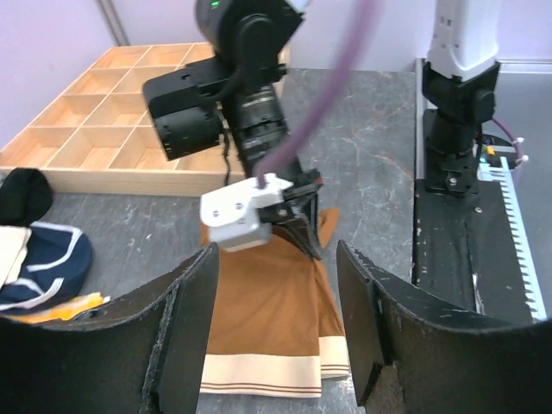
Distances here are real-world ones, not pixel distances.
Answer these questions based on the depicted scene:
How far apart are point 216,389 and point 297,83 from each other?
595mm

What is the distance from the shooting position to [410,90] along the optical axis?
65.2 cm

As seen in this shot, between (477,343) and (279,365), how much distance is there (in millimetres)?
322

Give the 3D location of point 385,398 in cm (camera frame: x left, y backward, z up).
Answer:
(-2.5, -8.1, -4.6)

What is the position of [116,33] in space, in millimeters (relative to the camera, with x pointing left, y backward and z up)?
(412, -839, 440)

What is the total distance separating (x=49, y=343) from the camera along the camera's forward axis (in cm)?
4.4

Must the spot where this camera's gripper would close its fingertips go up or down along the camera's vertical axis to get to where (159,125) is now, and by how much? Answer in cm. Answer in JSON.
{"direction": "up", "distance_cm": 8.8}

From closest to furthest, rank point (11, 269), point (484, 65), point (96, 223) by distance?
point (484, 65) → point (11, 269) → point (96, 223)

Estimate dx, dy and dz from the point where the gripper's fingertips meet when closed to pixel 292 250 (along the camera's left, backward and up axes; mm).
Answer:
(-17, -273, -34)

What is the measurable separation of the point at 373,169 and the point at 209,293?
43.7 centimetres

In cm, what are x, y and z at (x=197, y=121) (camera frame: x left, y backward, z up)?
(7.1, -29.0, 7.5)

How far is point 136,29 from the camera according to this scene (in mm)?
837

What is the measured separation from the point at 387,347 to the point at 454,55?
41.2 centimetres

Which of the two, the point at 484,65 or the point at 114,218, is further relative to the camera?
the point at 114,218

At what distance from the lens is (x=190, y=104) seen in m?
0.287

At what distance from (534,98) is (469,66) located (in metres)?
0.324

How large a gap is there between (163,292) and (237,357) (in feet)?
0.927

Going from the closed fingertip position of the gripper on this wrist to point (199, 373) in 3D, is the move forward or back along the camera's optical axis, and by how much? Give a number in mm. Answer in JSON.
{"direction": "back", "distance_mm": 35}

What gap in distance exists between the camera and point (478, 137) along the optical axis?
0.522 meters

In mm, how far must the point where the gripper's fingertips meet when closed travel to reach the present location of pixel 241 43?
172

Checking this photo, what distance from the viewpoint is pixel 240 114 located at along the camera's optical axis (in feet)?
1.002

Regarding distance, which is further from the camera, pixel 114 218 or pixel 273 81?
pixel 114 218

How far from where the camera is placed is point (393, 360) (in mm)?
74

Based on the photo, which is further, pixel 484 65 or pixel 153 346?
pixel 484 65

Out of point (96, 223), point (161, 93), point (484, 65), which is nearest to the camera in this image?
point (161, 93)

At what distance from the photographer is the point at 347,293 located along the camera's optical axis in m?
0.124

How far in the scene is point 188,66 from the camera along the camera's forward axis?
29.5cm
